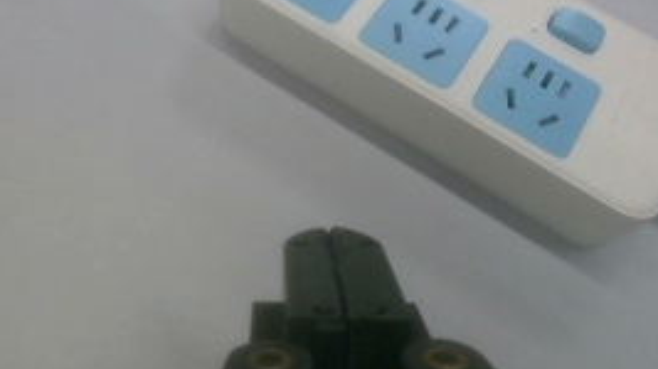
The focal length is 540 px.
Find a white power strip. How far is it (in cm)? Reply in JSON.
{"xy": [486, 65], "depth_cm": 17.5}
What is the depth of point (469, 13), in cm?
18.1
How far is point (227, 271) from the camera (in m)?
0.176
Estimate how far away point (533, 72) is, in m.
0.175
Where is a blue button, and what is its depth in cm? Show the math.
Pixel: (575, 28)
Endpoints: (553, 15), (600, 42)
Size in pixels = sqrt((600 - 553)^2 + (42 - 15)^2) = 54 px
Real size: about 1.8 cm
Distance from the camera = focal length * real size / size in pixels = 540 * 1.8 / 54 = 18.0 cm
